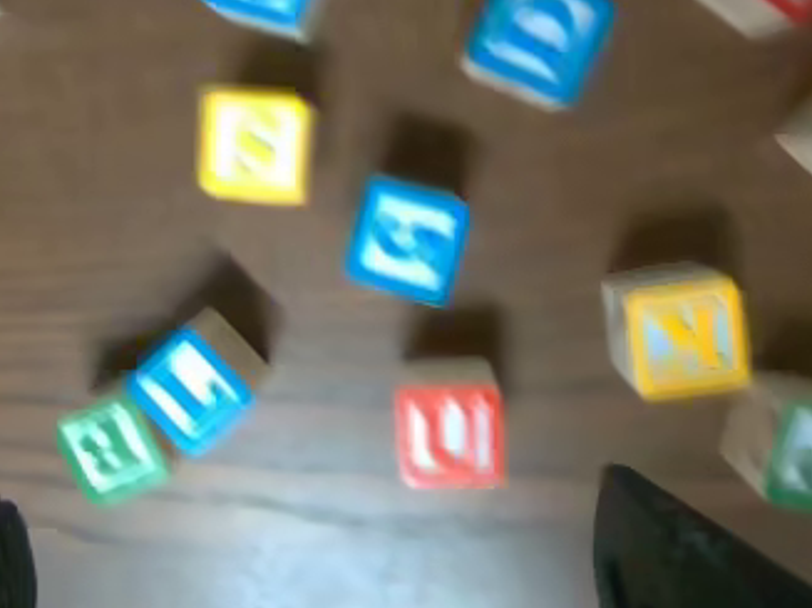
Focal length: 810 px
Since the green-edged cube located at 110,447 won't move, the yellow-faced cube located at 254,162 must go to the left in the image to meet it.
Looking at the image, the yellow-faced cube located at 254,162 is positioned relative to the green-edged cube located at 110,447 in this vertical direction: up.
